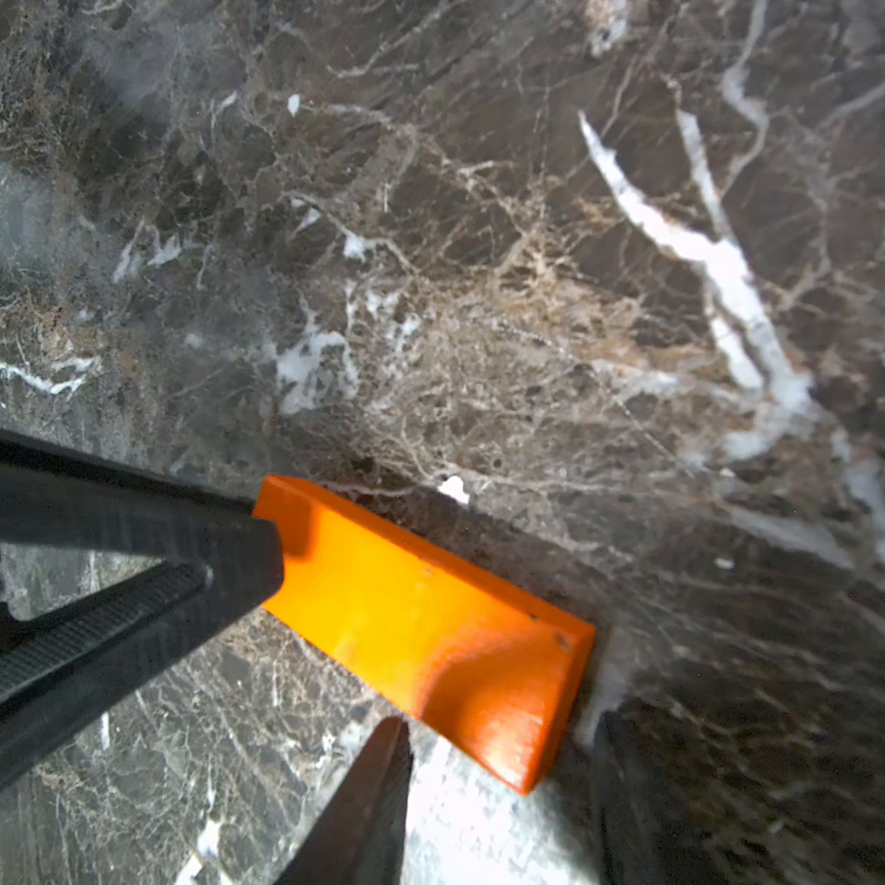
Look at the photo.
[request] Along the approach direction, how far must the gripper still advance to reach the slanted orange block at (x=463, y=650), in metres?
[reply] 0.008 metres
